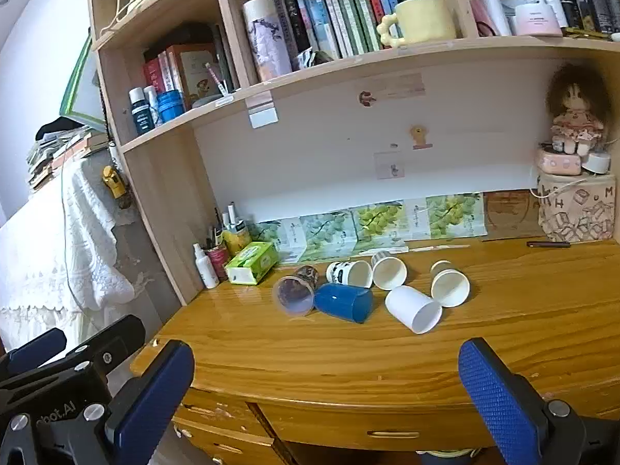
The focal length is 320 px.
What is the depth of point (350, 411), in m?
0.42
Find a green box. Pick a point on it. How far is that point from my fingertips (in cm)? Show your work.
Where the fingertips would meet: at (330, 336), depth: about 12.9 cm
Green box: at (252, 263), depth: about 79.4 cm
Ahead = object depth - fingertip depth = 79.4 - 12.9 = 66.5 cm
Right of the fingertips: about -19.2 cm
Down from the fingertips: about 0.1 cm
Straight-line distance = sqrt(ahead^2 + right^2 + down^2) = sqrt(66.5^2 + (-19.2)^2 + 0.1^2) = 69.2 cm
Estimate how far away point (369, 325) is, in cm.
56.4
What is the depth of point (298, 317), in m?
0.64
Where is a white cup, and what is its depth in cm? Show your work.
Pixel: (418, 312)
Edges: (401, 322), (423, 294)
Span in pixels = sqrt((423 - 401)^2 + (322 - 294)^2) = 36 px
Physical span: about 5.8 cm
Depth = focal length * physical span / span in pixels = 320 * 5.8 / 36 = 51.6 cm
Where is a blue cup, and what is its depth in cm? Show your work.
Pixel: (349, 302)
Edges: (314, 298), (371, 306)
Span in pixels = sqrt((371 - 314)^2 + (306 - 298)^2) = 58 px
Physical span: about 10.9 cm
Depth = focal length * physical span / span in pixels = 320 * 10.9 / 58 = 60.1 cm
